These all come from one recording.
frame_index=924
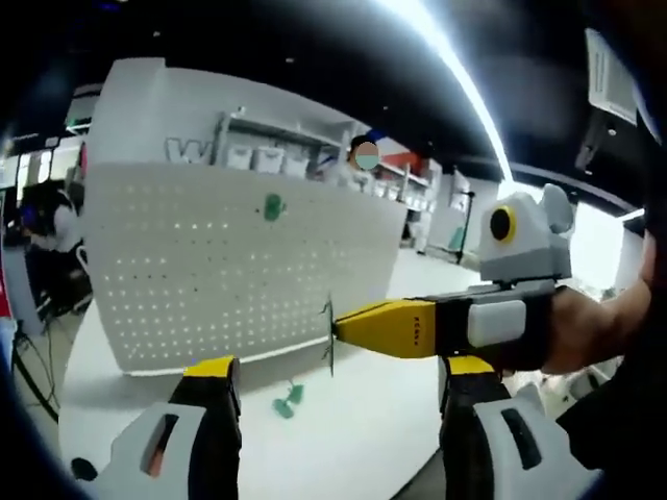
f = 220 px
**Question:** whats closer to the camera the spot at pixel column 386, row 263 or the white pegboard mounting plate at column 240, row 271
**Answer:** the white pegboard mounting plate at column 240, row 271

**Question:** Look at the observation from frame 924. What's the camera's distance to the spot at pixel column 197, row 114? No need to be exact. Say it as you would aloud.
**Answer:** seventy-three inches

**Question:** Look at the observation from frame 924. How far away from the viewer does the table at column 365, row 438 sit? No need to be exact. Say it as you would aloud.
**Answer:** eleven inches

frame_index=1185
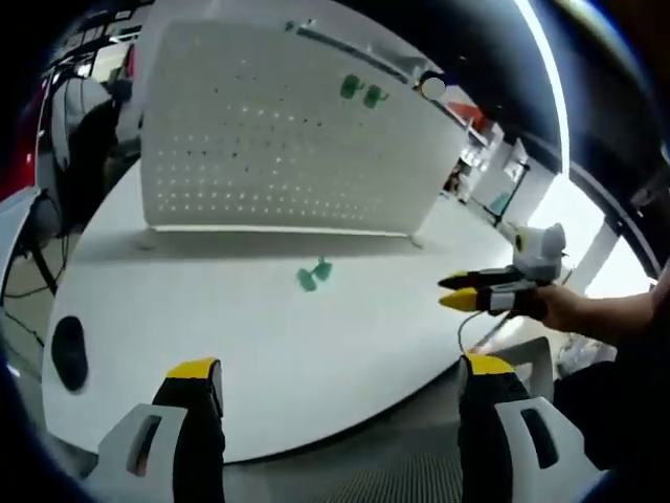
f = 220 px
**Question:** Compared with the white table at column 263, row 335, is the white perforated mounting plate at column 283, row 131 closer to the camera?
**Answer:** no

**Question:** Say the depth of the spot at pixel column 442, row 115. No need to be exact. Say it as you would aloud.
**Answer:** sixteen inches

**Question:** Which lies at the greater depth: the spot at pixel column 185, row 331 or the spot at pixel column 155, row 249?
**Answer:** the spot at pixel column 155, row 249

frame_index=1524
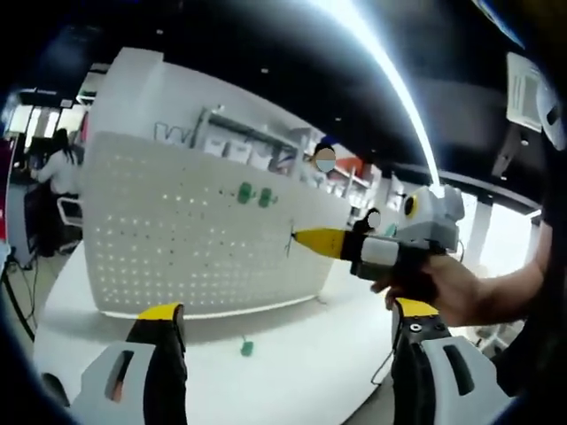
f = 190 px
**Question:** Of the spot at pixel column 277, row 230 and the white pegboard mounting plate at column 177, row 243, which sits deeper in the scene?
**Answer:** the spot at pixel column 277, row 230

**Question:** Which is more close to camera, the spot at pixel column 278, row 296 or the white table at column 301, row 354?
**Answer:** the white table at column 301, row 354

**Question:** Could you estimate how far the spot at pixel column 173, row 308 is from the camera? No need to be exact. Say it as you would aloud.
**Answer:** three inches

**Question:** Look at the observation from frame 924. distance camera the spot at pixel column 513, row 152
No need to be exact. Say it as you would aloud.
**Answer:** one hundred sixteen inches

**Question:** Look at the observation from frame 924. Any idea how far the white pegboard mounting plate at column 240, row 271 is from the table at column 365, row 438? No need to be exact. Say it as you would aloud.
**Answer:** fourteen inches

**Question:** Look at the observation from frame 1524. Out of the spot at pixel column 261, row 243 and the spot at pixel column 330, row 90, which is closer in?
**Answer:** the spot at pixel column 261, row 243

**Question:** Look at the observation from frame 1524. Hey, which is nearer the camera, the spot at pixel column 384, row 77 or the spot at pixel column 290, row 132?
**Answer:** the spot at pixel column 384, row 77

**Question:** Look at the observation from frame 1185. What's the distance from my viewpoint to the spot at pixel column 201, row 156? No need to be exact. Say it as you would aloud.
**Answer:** eleven inches

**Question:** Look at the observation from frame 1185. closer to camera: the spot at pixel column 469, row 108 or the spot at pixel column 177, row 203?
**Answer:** the spot at pixel column 177, row 203

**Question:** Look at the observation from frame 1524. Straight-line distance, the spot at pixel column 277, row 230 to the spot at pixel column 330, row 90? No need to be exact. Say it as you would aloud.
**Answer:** one hundred ten inches

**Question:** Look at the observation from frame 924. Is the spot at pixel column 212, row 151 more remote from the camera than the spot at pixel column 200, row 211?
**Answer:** yes

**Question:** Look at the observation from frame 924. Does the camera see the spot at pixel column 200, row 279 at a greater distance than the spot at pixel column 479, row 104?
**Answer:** no

